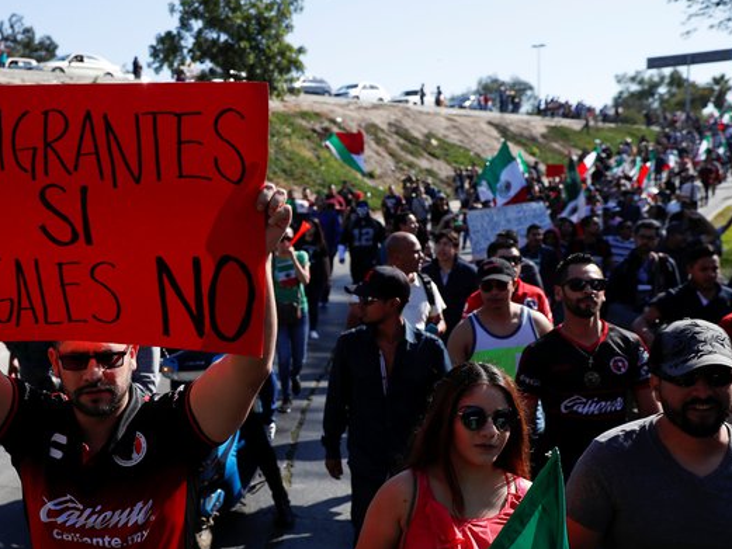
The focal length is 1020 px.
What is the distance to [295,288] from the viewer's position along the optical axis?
378 inches

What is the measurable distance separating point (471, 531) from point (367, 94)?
59066 mm

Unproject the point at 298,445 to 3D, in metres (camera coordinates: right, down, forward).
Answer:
(-0.55, 1.40, 8.36)

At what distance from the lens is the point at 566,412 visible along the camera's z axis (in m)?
4.70

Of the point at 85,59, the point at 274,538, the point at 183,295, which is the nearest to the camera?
the point at 183,295

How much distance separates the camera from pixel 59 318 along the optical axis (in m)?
2.89

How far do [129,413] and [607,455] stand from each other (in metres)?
1.45

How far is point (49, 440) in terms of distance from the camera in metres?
3.05

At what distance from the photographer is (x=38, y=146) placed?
2880 mm

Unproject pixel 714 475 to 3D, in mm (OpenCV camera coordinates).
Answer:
(1004, 579, 2988)

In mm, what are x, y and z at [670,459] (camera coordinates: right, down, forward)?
(893, 544, 3034)

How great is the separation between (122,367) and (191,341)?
0.38 m

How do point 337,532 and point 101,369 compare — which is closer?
point 101,369

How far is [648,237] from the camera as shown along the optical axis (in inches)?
373

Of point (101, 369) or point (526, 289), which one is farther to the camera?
point (526, 289)

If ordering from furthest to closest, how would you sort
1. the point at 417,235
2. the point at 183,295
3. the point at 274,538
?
the point at 417,235 → the point at 274,538 → the point at 183,295

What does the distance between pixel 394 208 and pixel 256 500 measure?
13974mm

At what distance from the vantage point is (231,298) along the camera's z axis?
278 cm

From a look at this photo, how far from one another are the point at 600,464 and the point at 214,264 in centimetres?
130

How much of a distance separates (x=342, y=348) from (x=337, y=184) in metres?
36.0

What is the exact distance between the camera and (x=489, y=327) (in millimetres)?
5747

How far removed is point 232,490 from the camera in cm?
640

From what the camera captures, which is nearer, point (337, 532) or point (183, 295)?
point (183, 295)
